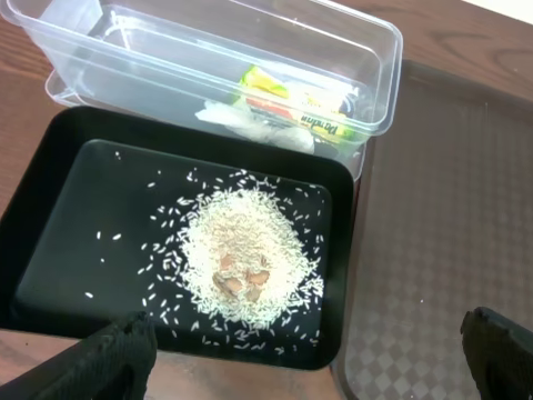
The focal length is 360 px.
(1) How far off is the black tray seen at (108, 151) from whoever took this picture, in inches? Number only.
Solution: 13.5
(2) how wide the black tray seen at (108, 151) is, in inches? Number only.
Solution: 6.4
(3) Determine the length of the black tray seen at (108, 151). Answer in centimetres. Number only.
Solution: 27.1
